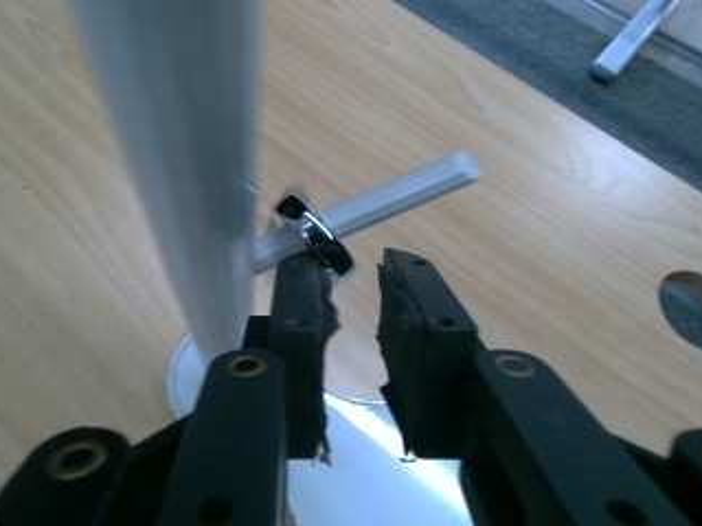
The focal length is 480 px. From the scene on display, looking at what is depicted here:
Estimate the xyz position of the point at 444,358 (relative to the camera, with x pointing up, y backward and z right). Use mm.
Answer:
(-15, -79, 15)

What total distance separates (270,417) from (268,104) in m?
0.279

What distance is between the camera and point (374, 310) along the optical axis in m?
0.257

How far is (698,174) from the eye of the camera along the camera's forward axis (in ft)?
3.963

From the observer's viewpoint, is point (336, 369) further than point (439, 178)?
Yes

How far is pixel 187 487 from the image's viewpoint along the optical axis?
1.92 inches

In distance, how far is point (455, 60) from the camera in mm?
351

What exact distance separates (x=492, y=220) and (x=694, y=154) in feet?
4.016

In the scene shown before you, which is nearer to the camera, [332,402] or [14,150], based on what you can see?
[332,402]

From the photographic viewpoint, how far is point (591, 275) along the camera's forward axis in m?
0.291

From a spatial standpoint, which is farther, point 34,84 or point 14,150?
point 34,84

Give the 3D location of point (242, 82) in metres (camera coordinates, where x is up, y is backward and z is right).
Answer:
(0.022, -0.056, -0.013)

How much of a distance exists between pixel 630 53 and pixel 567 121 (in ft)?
3.939

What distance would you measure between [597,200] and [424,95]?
0.131 meters

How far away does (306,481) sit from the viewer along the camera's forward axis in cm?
20.5

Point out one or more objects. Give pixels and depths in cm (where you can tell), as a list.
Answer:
- thin peg [395,191]: 10.1 cm
- pole [187,165]: 6.3 cm
- shiny metal ring [319,233]

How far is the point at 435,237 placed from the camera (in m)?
0.283

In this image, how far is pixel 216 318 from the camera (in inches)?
3.59
